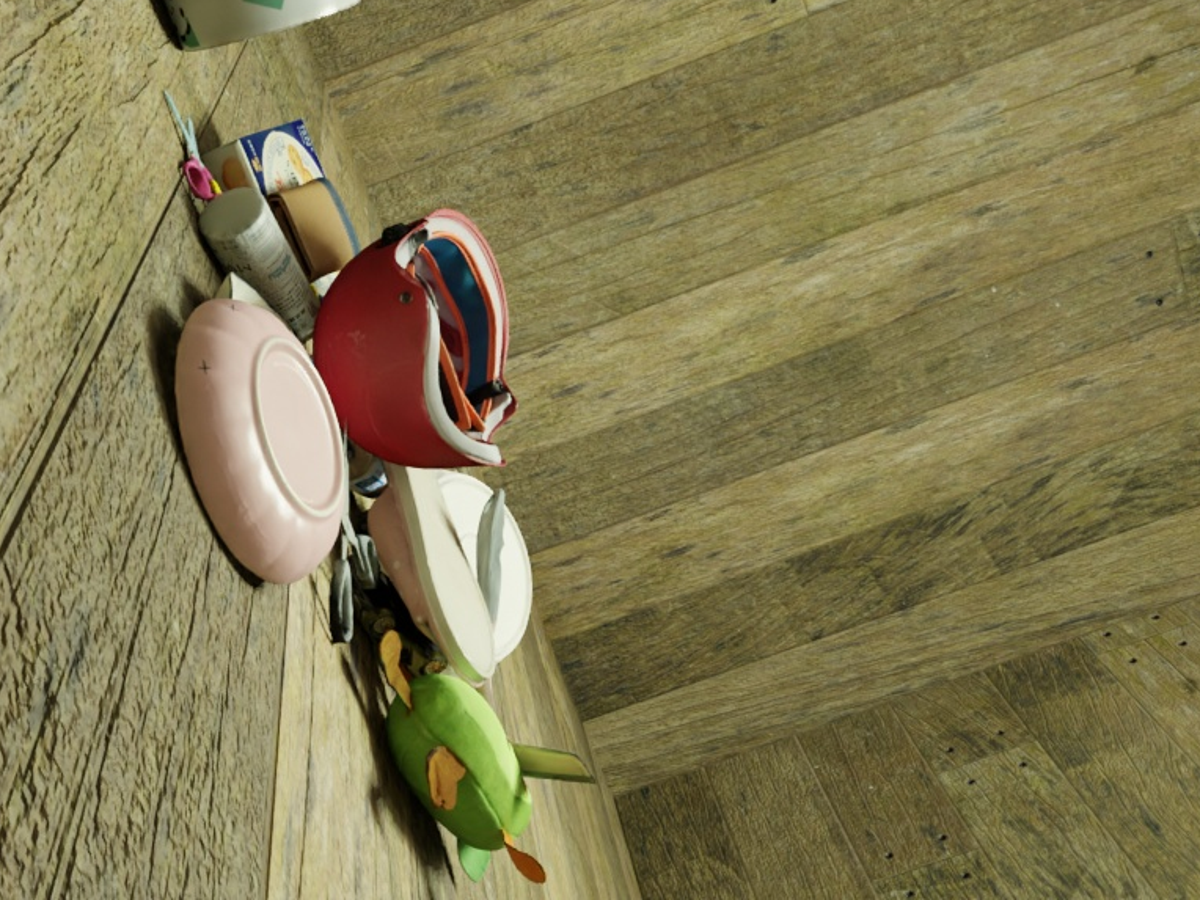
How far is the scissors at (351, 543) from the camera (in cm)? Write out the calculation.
Opposite edges: (347, 440), (334, 642)
True size parallel to the image plane: about 15.6 cm
Size in pixels = sqrt((347 - 334)^2 + (642 - 440)^2) = 202 px
Focal length: about 1440 px
Distance from the camera = focal length * true size / size in pixels = 1440 * 15.6 / 202 = 111.2 cm
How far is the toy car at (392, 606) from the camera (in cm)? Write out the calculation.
Opposite edges: (373, 555), (414, 672)
True size parallel to the image plane: about 10.7 cm
Size in pixels = sqrt((414 - 373)^2 + (672 - 555)^2) = 124 px
Distance from the camera = focal length * true size / size in pixels = 1440 * 10.7 / 124 = 124.3 cm
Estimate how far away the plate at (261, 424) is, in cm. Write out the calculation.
Opposite edges: (214, 298), (306, 576)
True size parallel to the image plane: about 19.1 cm
Size in pixels = sqrt((306 - 214)^2 + (576 - 298)^2) = 293 px
Distance from the camera = focal length * true size / size in pixels = 1440 * 19.1 / 293 = 93.9 cm
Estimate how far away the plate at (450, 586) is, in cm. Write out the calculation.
Opposite edges: (393, 465), (483, 682)
True size parallel to the image plane: about 22.6 cm
Size in pixels = sqrt((483 - 393)^2 + (682 - 465)^2) = 235 px
Distance from the camera = focal length * true size / size in pixels = 1440 * 22.6 / 235 = 138.5 cm
